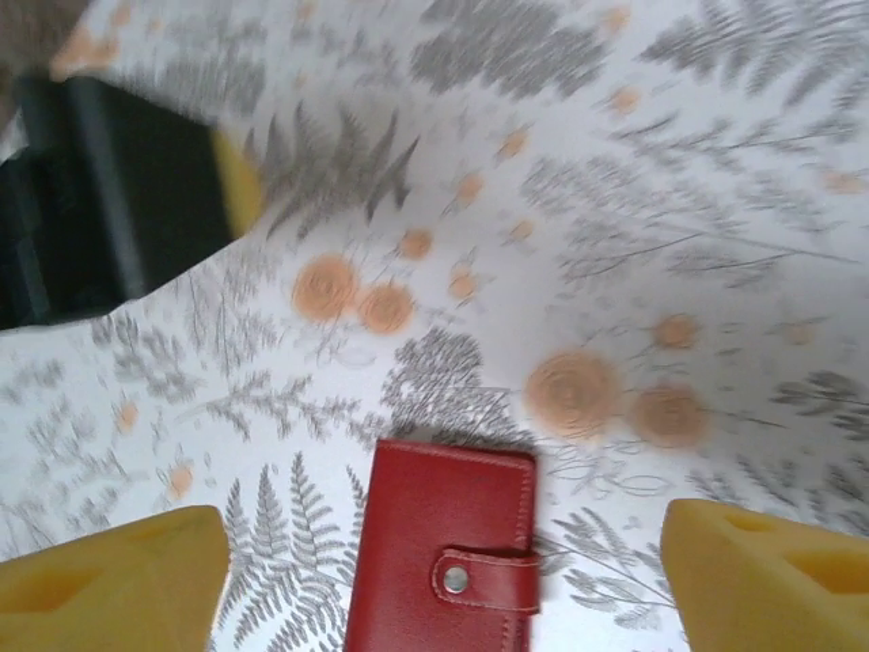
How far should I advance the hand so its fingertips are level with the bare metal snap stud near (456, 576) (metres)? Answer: around 0.082 m
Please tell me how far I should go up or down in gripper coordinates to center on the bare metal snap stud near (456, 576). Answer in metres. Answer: 0.112 m down
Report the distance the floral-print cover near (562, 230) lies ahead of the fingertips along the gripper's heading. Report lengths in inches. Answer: around 7.7 in
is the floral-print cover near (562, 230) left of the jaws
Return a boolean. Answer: false
